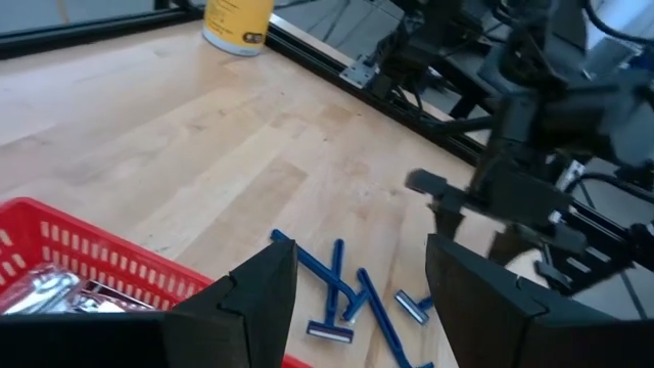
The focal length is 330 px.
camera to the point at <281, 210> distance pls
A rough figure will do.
Roughly 37 cm
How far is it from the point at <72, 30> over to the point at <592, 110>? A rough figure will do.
Roughly 58 cm
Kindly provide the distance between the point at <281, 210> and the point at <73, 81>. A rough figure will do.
Roughly 29 cm
